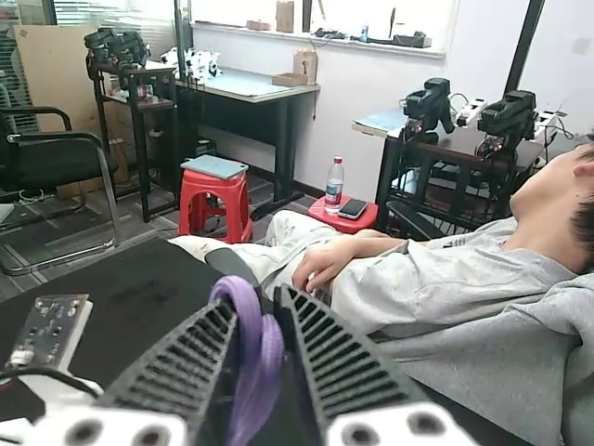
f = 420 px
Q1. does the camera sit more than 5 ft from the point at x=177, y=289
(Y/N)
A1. N.

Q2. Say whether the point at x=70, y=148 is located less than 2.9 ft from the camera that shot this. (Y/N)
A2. N.

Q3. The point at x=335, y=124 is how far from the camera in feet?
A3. 8.4

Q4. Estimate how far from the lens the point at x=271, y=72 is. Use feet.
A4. 9.1

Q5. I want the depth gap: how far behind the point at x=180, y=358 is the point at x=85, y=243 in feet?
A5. 6.6

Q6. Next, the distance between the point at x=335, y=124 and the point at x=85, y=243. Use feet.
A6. 5.0

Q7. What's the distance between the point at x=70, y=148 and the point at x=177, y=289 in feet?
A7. 4.8

